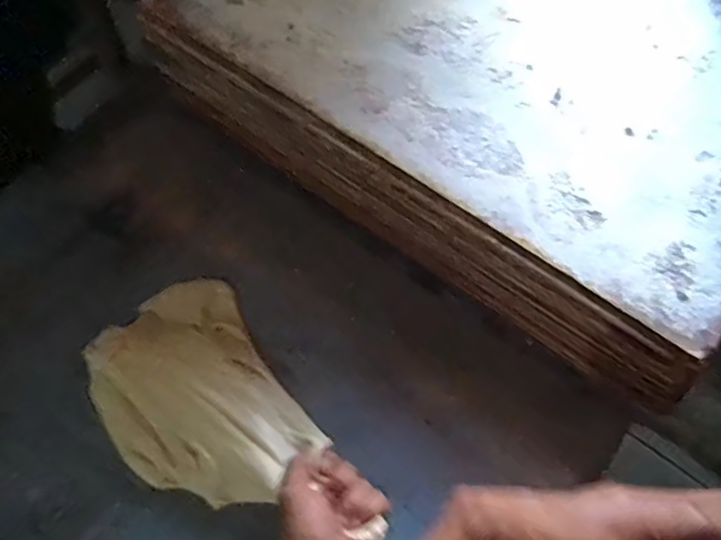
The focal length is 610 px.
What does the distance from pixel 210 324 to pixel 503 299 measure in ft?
0.890

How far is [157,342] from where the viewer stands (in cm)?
54.5

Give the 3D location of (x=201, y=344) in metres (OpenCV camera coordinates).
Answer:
(-0.142, 0.066, 0.550)

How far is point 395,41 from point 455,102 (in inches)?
3.54

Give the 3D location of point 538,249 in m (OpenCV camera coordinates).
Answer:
(0.142, -0.017, 0.493)

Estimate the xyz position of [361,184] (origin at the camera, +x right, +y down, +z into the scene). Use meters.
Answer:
(0.001, -0.080, 0.566)

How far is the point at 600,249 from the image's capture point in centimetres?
49.8

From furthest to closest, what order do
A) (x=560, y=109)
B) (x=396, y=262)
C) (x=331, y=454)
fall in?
1. (x=396, y=262)
2. (x=560, y=109)
3. (x=331, y=454)

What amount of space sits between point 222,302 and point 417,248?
0.194 m

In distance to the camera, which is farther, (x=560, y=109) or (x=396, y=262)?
(x=396, y=262)

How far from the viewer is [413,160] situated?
1.709ft

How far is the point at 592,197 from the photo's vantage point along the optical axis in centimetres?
51.4

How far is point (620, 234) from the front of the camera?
504mm

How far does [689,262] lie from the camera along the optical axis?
49.5 centimetres

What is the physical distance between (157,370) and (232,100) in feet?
0.883

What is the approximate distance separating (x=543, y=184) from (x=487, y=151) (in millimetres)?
55

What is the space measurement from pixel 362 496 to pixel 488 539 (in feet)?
0.569

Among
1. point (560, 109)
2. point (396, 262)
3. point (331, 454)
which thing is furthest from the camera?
point (396, 262)

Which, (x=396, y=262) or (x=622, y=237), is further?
(x=396, y=262)

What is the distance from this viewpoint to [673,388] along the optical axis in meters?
0.509

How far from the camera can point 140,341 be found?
54.4 cm

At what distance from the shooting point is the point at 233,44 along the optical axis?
0.566 m

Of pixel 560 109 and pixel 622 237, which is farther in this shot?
pixel 560 109
